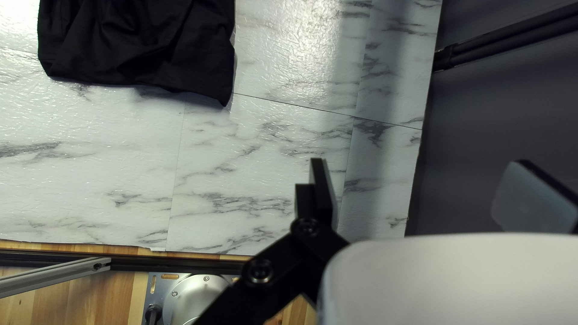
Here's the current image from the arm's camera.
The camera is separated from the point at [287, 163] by 57cm.
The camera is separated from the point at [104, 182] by 49cm.
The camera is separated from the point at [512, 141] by 50cm.
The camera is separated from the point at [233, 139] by 54cm.
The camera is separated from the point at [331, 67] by 58cm.
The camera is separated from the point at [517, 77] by 50cm.
